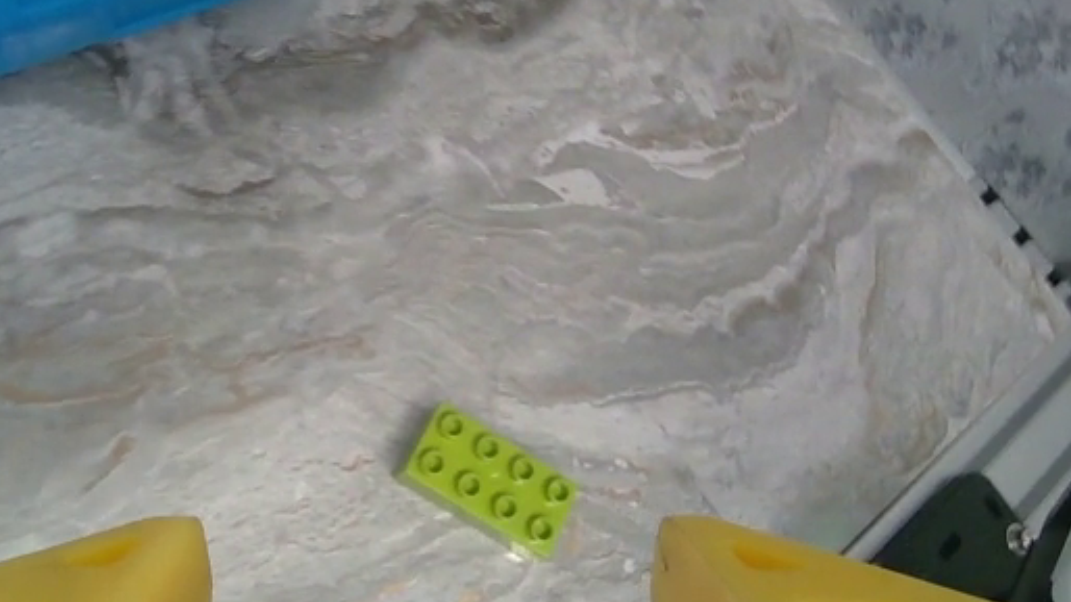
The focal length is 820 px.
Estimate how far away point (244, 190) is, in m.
0.35
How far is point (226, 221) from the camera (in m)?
0.34
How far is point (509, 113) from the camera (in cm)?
39.6
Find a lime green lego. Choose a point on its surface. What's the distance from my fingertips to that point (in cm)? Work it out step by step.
Where the fingertips would meet: pixel (430, 562), depth ≈ 9.3 cm
Lime green lego: pixel (461, 467), depth ≈ 30.7 cm
Ahead = object depth - fingertip depth = 30.7 - 9.3 = 21.4 cm
Right of the fingertips ≈ 1.5 cm
Down from the fingertips ≈ 4.5 cm
Total distance = √(ahead² + right² + down²) = √(21.4² + 1.5² + 4.5²) = 21.9 cm
